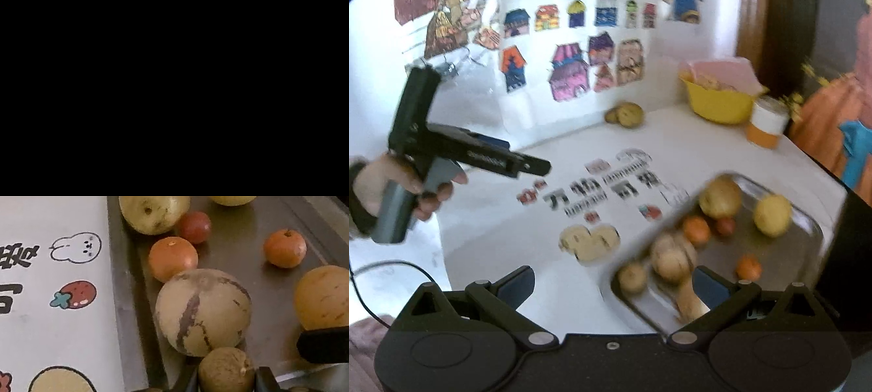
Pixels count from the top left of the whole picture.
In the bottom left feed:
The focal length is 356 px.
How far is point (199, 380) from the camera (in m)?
0.146
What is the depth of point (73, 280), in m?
0.226
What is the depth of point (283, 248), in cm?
24.5
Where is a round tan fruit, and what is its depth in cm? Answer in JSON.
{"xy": [331, 298], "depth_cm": 17.4}
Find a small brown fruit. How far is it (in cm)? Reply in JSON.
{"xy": [226, 377], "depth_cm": 14.1}
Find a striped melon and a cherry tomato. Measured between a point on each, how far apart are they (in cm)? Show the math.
Striped melon: at (203, 312), depth ≈ 16.9 cm
Cherry tomato: at (195, 227), depth ≈ 25.9 cm
Offset in the image plane ≈ 5.8 cm
Depth offset = 25.9 - 16.9 = 9.0 cm
Straight-line distance = sqrt(offset in the image plane^2 + depth offset^2) = sqrt(5.8^2 + 9.0^2) = 10.7 cm
